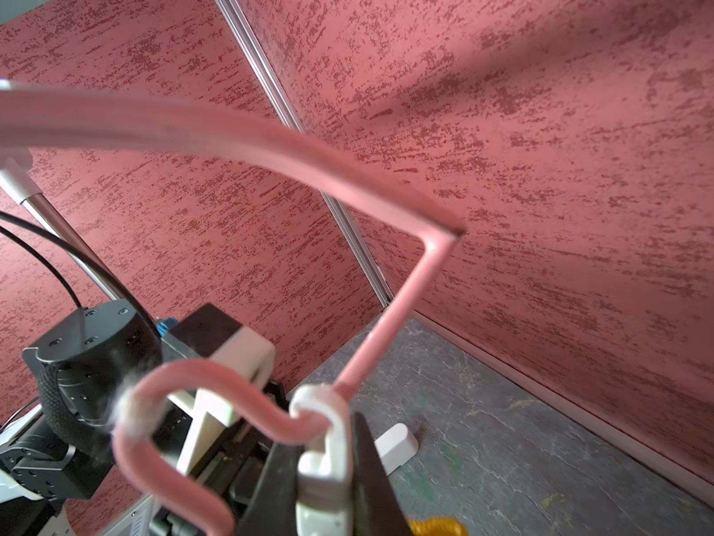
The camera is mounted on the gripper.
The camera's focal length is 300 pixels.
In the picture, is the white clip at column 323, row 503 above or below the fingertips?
below
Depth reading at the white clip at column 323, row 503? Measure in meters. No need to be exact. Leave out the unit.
0.08
